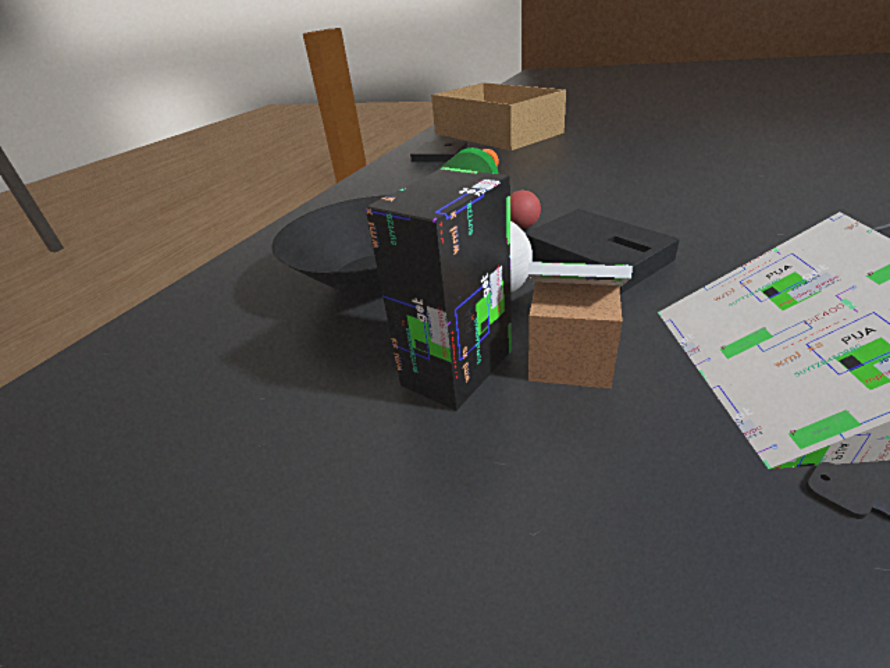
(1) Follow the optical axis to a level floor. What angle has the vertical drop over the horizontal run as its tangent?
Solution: 36°
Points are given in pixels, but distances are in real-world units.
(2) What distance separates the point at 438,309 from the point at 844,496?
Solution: 21.5 cm
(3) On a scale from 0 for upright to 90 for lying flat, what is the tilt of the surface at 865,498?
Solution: 89°
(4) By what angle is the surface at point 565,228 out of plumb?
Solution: 90°
